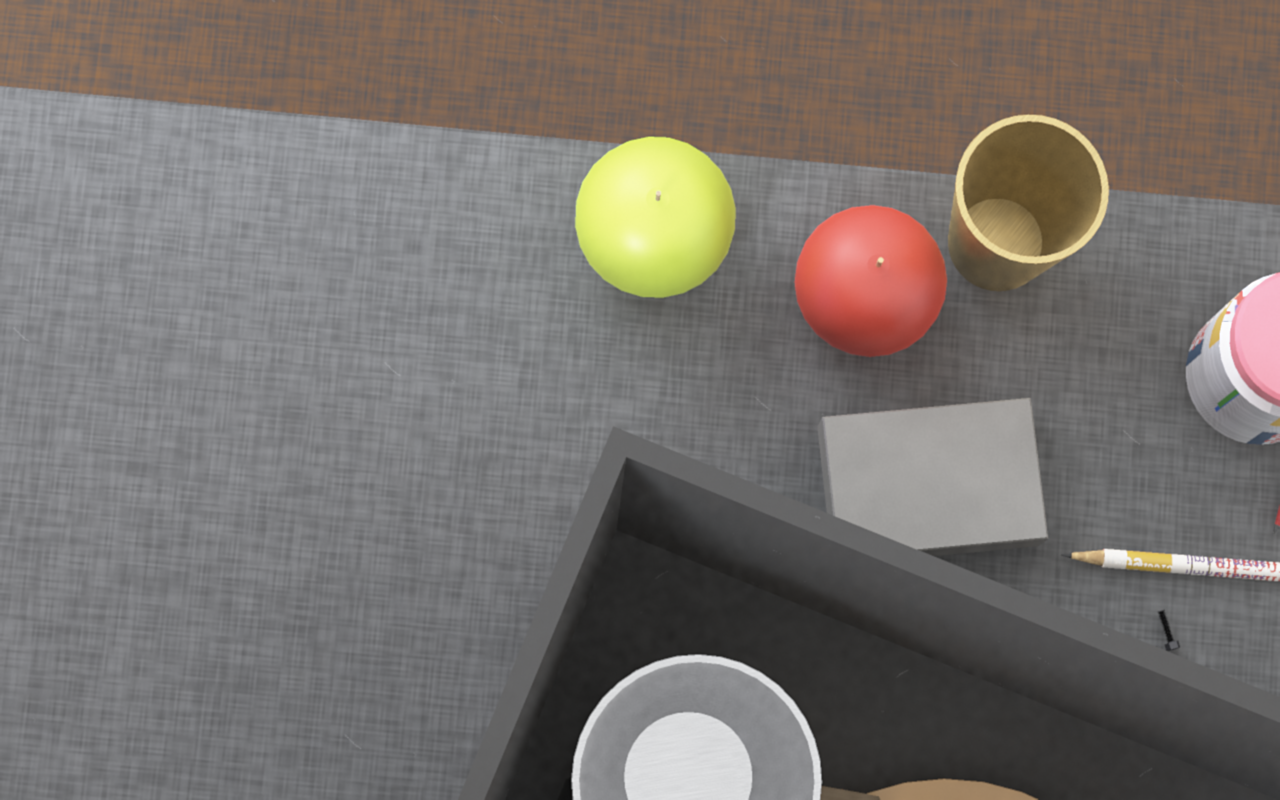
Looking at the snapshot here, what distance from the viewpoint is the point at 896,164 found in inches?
91.45

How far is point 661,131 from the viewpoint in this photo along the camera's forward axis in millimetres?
2323

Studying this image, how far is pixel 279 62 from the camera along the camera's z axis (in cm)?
232.5

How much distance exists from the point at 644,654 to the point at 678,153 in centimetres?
23.8

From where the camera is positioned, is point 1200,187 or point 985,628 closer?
point 985,628

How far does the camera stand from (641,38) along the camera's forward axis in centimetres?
233.7

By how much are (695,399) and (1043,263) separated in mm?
189

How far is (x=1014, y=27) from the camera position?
7.702 feet

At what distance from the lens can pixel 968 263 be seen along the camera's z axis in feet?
4.33

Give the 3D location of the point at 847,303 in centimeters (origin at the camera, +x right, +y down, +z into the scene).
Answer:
(9.7, -4.5, 129.2)

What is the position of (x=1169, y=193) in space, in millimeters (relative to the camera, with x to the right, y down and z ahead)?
(444, -173, 2325)

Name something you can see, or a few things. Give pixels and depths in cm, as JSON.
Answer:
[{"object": "bolt", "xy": [1168, 633], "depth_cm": 132.5}]

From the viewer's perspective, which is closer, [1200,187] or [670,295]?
[670,295]

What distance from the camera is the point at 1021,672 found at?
1.25 meters

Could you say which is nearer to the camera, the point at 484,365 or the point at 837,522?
the point at 837,522

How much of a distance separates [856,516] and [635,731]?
15.9 centimetres

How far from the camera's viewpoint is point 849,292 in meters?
1.29

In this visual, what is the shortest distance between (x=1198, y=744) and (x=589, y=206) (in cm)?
37.2
